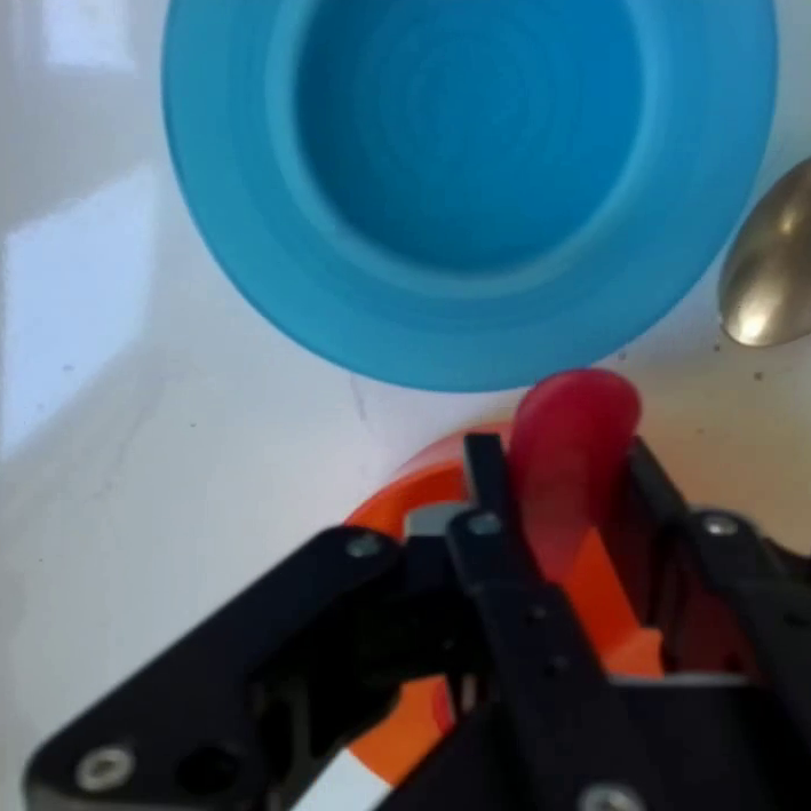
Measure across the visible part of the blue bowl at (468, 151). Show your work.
Real span ≈ 13.3 cm
Edges: (182, 189), (749, 189)
Apparent span = 749 − 182 = 567 px
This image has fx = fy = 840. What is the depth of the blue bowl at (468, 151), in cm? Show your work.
Depth = focal length × real span ÷ apparent span = 840 × 13.3 ÷ 567 = 19.7 cm
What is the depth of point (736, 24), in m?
0.19
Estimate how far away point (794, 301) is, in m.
0.19
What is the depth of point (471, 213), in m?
0.21
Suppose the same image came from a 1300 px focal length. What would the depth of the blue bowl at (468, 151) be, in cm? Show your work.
Depth = focal length × real span ÷ apparent span = 1300 × 13.3 ÷ 567 = 30.5 cm
